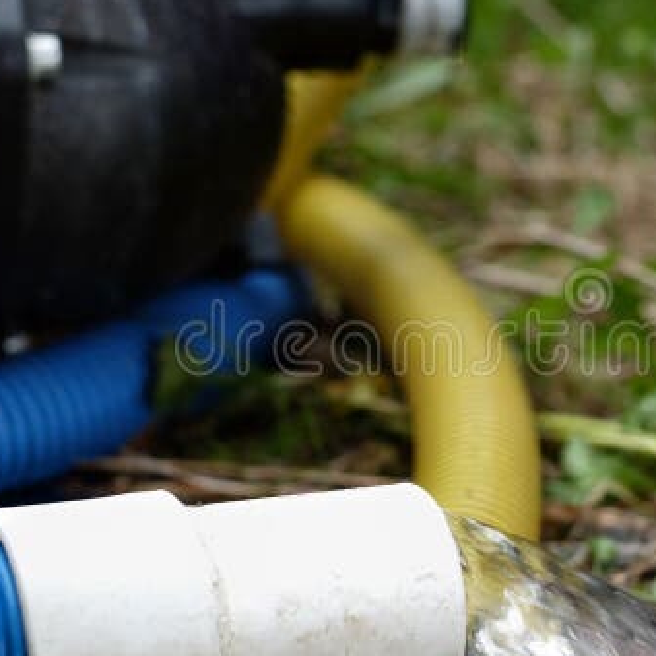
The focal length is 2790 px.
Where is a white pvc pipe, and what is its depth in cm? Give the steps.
Position in the image: (226, 610)
Edges: (28, 633), (462, 590)
Size in pixels = sqrt((462 - 28)**2 + (633 - 590)**2) = 436 px
True size ~ 10.2 cm
Distance from the camera = focal length * true size / size in pixels = 2790 * 10.2 / 436 = 65.3 cm
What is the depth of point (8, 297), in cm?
87.2
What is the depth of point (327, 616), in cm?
65.4
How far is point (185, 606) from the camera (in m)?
0.637
